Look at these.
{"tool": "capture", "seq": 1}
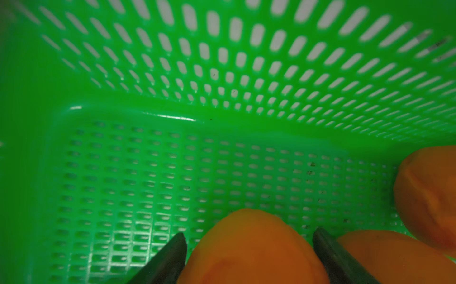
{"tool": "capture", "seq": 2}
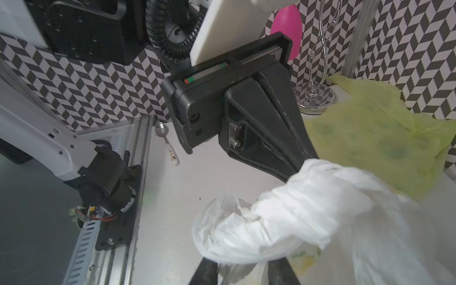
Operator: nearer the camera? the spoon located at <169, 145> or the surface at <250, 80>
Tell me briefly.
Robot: the surface at <250, 80>
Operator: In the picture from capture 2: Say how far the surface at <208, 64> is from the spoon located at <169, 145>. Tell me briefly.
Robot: My estimate is 46.8 cm.
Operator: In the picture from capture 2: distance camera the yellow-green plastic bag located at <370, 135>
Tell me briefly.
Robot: The depth is 48.5 cm.
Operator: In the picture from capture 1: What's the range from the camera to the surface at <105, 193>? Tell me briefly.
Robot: I'd estimate 11.0 cm.
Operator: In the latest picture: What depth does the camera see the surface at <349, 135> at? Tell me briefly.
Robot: Around 50.3 cm.
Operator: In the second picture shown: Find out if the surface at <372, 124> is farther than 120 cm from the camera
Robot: no
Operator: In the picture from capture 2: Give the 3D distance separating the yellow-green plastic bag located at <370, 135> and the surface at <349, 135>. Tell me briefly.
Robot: The distance is about 4.9 cm.
